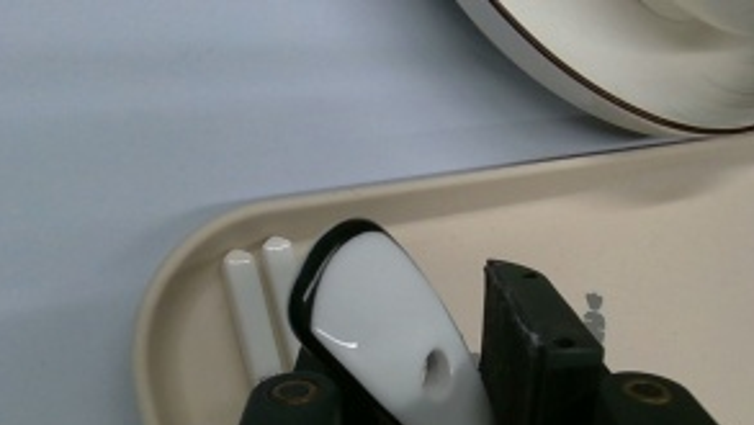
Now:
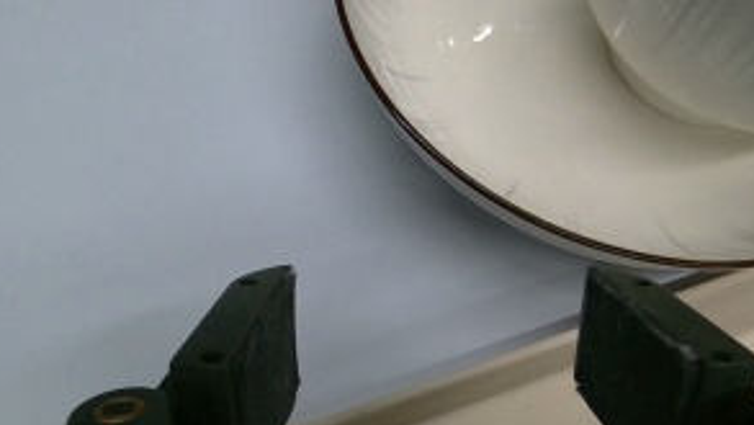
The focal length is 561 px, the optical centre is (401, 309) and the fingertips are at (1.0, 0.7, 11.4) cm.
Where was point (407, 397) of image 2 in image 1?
[396, 191]
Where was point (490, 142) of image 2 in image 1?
out of view
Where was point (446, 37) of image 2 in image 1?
out of view
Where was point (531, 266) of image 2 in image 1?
[511, 108]
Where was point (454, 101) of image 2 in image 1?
out of view
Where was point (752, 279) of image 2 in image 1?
[679, 155]
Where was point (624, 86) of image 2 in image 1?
out of view
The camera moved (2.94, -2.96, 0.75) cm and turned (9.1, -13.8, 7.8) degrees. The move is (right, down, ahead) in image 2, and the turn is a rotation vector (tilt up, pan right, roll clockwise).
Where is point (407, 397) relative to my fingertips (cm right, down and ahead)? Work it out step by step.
Match in image 1: (396, 191)
Lens distortion: small
Without the rotation = (396, 191) rotated by (-9.1, 13.8, -7.8) degrees = (522, 273)
Parallax in y = 273 - 397 = -124 px
Pixels from centre = 273 - 309 = -36 px
Depth = (focal length * move down - pixels from centre * move ahead) / parallax = (561 * (-2.96) - (-36) * 0.75) / (-124) = (-1660.56 - (-27)) / (-124) = -1633.56 / (-124) = 13.2 cm
Right of the camera = (x - centre x) * depth / focal length = (407 - 401) * 13.2 / 561 = 0.1 cm
Down from the camera = (y - centre y) * depth / focal length = (397 - 309) * 13.2 / 561 = 2.1 cm
From the fingertips = (right, down, depth) - fingertips = (0.1, 2.1, 13.2) - (1.0, 0.7, 11.4) = (-0.9, 1.4, 1.8) cm
Would closing now pinch that exact spot? maybe
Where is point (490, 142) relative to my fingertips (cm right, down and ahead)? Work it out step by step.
Match in image 1: out of view, so can't triangulate
Depth: about 16.8 cm
Right of the camera = (x - centre x) * depth / focal length = (490 - 401) * 16.8 / 561 = 2.7 cm
Down from the camera = (y - centre y) * depth / focal length = (142 - 309) * 16.8 / 561 = -5.0 cm
From the fingertips = (right, down, depth) - fingertips = (2.7, -5.0, 16.8) - (1.0, 0.7, 11.4) = (1.7, -5.7, 5.4) cm
Would closing now pinch that exact spot? no
